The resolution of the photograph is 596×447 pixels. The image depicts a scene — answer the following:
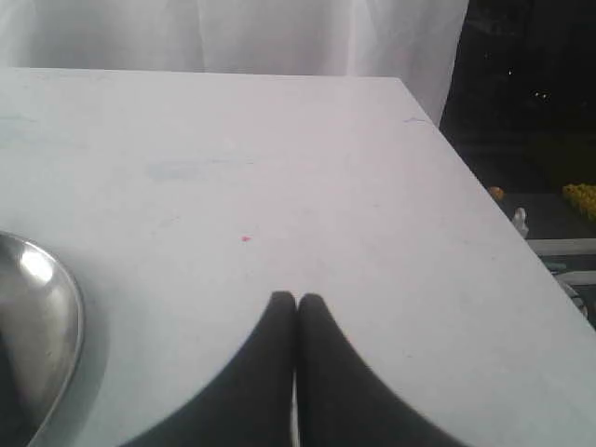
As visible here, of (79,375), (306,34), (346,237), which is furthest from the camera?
(306,34)

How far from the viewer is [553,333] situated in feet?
1.006

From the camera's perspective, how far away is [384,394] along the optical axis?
0.067 meters

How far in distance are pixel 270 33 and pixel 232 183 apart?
15.36 inches

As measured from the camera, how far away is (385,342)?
29.9 centimetres

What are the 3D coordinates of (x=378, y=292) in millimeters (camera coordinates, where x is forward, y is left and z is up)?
(334, -59, -65)

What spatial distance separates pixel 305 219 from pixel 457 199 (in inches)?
5.79

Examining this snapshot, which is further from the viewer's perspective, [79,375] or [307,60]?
[307,60]

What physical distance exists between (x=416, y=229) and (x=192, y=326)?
0.663 ft

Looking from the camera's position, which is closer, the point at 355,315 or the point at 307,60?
the point at 355,315

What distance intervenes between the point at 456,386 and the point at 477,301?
0.074m

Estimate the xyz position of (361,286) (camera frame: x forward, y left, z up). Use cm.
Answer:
(34.0, -4.8, -6.2)

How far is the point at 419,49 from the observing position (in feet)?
2.628

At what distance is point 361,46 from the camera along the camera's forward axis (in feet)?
2.532

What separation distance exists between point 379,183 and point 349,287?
5.86 inches

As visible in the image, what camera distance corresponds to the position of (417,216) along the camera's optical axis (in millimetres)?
411

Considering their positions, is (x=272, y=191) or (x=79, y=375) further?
(x=272, y=191)

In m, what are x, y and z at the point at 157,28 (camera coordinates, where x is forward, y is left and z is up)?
(0.713, 0.214, 0.269)

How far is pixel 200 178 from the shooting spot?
459 millimetres

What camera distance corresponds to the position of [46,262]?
32.7 centimetres

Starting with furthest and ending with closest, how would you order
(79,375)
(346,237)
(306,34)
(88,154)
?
1. (306,34)
2. (88,154)
3. (346,237)
4. (79,375)

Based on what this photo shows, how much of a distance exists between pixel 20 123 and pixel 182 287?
35.6 cm

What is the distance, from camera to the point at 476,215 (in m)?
0.413
